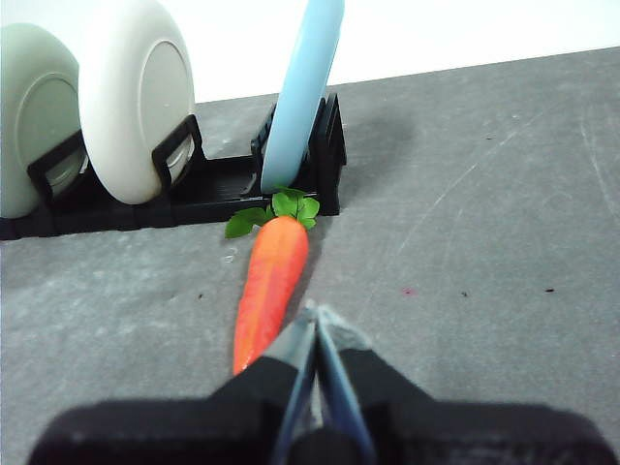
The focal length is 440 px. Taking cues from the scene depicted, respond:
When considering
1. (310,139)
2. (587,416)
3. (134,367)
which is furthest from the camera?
(310,139)

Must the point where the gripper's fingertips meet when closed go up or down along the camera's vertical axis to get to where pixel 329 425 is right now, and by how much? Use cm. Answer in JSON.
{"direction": "down", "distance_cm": 2.1}

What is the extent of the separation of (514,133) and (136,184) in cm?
39.8

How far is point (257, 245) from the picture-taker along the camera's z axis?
327mm

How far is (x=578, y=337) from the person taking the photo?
0.254 metres

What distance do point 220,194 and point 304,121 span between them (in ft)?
0.547

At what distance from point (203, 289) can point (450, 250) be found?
196 mm

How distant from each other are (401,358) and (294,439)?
0.634 feet

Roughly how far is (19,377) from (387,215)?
0.997 feet

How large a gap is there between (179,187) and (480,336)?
0.335 metres

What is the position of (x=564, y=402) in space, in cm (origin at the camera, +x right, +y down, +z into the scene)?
(12.6, 8.8, 22.4)

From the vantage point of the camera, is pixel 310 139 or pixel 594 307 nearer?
pixel 594 307

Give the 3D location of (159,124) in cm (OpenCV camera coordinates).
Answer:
(-15.0, -10.1, 41.5)

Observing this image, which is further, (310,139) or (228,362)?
(310,139)

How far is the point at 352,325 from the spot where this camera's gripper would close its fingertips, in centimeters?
16.3

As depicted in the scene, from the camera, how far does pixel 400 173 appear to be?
45.1 centimetres

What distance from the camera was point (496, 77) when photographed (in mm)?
636

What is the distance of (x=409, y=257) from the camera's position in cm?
33.8

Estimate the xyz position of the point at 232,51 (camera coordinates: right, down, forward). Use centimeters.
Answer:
(-14.2, -30.0, 73.4)

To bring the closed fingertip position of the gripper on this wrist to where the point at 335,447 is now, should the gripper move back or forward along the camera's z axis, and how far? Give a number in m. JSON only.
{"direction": "back", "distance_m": 0.057}

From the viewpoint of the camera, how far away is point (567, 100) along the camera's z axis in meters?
0.531

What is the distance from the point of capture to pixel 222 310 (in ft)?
1.064

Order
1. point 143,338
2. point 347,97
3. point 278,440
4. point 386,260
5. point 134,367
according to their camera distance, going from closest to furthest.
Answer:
point 278,440 < point 134,367 < point 143,338 < point 386,260 < point 347,97

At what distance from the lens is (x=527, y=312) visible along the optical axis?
10.84 inches

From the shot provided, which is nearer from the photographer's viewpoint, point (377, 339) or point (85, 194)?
point (377, 339)

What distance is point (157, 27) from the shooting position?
37.9cm

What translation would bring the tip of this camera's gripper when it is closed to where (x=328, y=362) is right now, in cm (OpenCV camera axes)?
(0.3, 0.5, -3.2)
